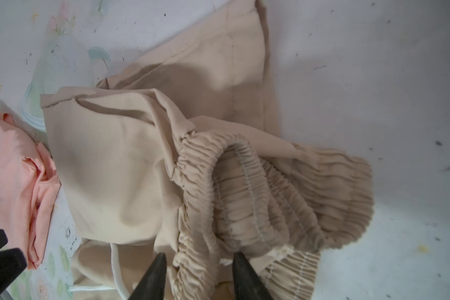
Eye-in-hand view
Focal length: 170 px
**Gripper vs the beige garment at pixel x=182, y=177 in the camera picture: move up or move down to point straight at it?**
up

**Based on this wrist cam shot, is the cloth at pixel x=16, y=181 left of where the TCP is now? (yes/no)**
Yes.

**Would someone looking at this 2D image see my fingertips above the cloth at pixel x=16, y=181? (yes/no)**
No.

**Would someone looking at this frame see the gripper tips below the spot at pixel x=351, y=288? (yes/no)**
No.

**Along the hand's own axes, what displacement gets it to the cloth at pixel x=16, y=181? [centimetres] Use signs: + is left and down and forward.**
(+32.1, +7.7, +20.2)

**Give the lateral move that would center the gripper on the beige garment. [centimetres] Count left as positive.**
+0.9

